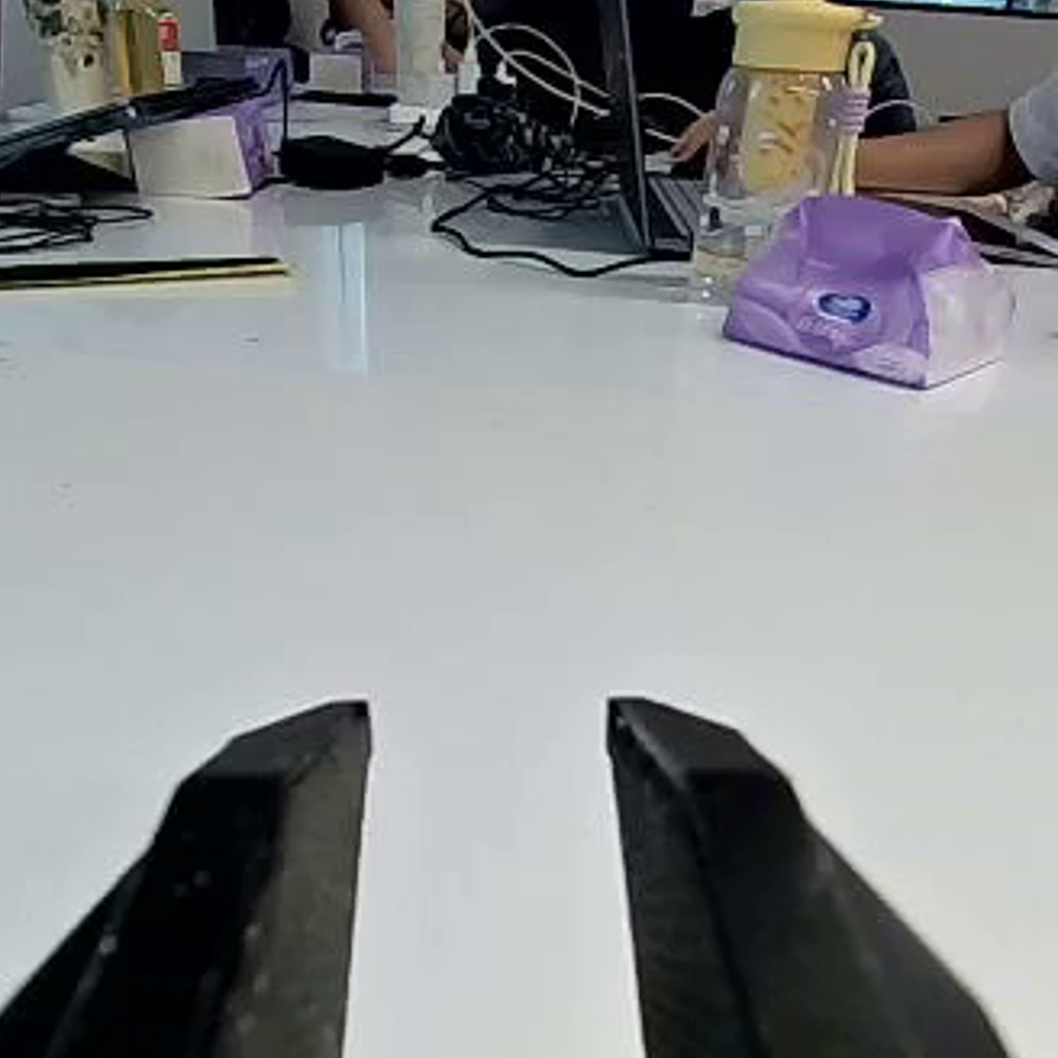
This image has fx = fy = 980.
Operator: What depth would a depth sensor at the camera report for the purple pack @ (869, 288)?
Robot: Depth: 49.9 centimetres.
Operator: How long is the purple pack @ (869, 288) in actual size?
Robot: Approximately 13.7 centimetres.
